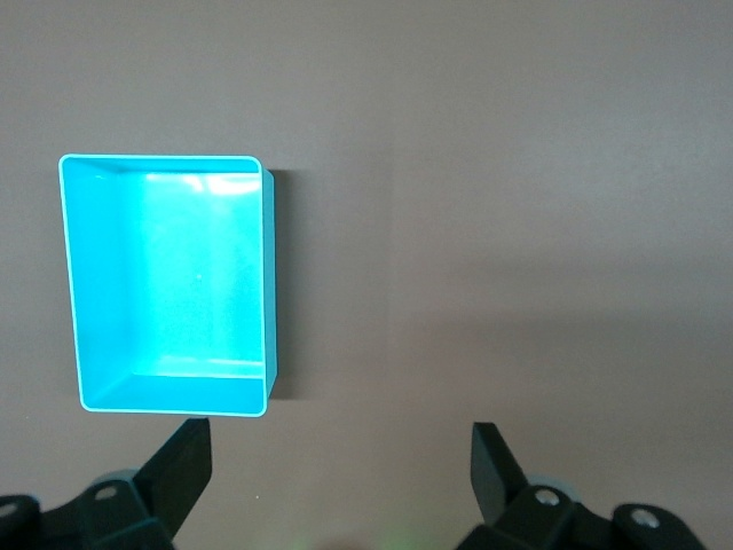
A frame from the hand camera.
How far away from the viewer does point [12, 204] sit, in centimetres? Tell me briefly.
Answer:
Measured from the camera, point [12, 204] is 62.1 centimetres away.
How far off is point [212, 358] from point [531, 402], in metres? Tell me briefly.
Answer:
The straight-line distance between point [531, 402] and point [212, 358] is 0.475 metres.
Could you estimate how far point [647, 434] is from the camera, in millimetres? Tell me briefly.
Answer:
In camera coordinates, point [647, 434] has a depth of 656 millimetres.
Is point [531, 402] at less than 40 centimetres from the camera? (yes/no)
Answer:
no
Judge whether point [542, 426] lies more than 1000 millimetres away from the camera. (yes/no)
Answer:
no
